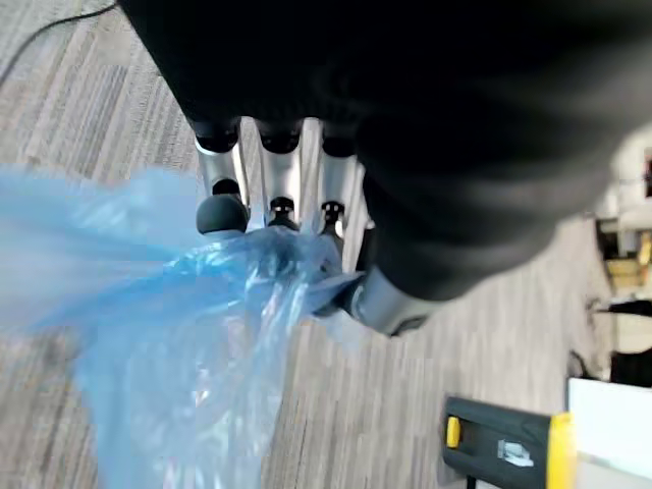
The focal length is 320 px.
Please compute the straight-line distance between pixel [131, 113] and pixel [521, 235]. Give it in cm. No need to be exact. Return JSON.
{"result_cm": 63}
Which is nearer in depth, pixel [67, 408] or pixel [445, 436]? Return JSON.
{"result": "pixel [67, 408]"}
Looking at this photo, is pixel [521, 235] or pixel [131, 113] farther from where the picture was taken? Return JSON.
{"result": "pixel [131, 113]"}
Pixel [31, 74] to pixel [445, 436], how far (cm)? No need to be exact. Return JSON.
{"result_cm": 153}
I want to know how far pixel [31, 74] is from the camera. Give it in cm. No need to be exact. Return JSON.
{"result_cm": 44}
Please determine how far apart pixel [291, 252] and pixel [67, 408] are. Give it in cm. No need to be exact. Return JSON.
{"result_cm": 54}
